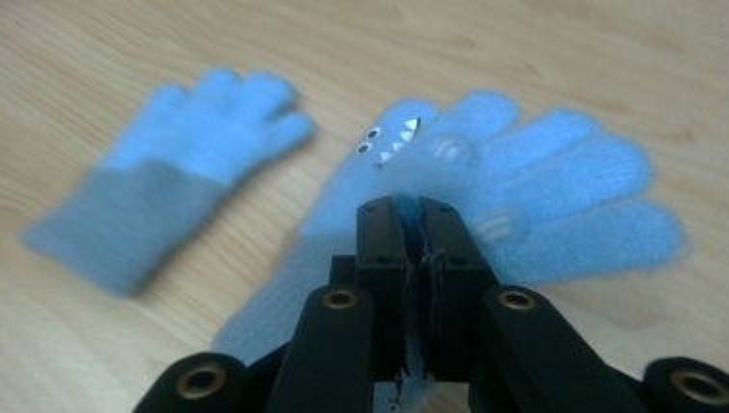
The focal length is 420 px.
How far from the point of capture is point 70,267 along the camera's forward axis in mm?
181

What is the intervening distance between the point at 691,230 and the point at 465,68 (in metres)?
0.130

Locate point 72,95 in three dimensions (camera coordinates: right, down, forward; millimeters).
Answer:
(-161, -61, 230)

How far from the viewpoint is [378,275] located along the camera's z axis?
0.256ft

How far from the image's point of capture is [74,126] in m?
0.219

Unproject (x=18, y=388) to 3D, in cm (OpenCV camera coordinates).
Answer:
(-13.3, 7.0, 15.7)

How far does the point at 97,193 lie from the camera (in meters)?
0.181

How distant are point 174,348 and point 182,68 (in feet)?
0.511

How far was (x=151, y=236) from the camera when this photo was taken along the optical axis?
0.175m

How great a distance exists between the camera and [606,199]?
188 mm

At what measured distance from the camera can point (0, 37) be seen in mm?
256

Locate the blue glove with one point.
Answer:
[535, 178]

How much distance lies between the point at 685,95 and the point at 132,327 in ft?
0.927

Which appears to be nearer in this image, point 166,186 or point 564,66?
point 166,186

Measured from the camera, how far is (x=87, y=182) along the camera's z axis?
0.189 metres

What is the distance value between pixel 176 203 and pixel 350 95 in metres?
0.102

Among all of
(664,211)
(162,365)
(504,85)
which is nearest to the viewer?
(162,365)
